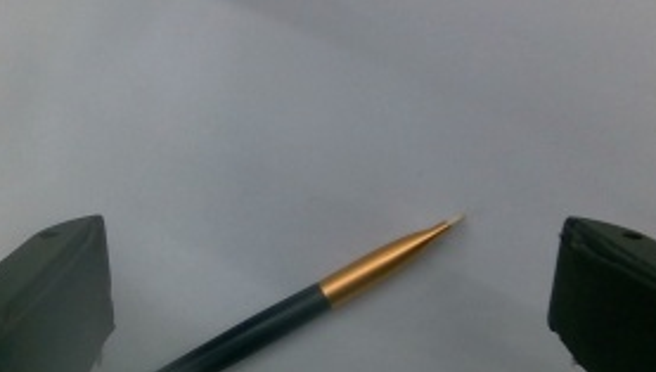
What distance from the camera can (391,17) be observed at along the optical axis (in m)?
0.154

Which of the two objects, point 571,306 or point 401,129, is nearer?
point 571,306

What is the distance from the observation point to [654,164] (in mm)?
142

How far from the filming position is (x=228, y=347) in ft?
0.405

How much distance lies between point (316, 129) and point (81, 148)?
67 millimetres

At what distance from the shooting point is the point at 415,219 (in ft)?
0.451

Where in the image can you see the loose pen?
(304, 309)

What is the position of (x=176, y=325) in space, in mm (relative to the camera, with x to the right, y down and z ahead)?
(-39, 36, 129)

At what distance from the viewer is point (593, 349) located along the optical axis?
0.086 m

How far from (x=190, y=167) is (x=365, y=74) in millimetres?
56

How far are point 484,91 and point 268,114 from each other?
6.0 centimetres

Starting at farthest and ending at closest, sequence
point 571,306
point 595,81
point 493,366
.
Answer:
point 595,81 > point 493,366 > point 571,306

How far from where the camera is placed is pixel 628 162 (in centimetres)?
14.2

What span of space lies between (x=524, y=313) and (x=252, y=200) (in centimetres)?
7.5

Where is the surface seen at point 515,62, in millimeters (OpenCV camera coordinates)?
(52, -34, 151)

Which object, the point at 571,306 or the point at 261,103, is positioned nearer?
the point at 571,306

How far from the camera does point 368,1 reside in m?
0.156

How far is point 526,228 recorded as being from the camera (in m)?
0.137
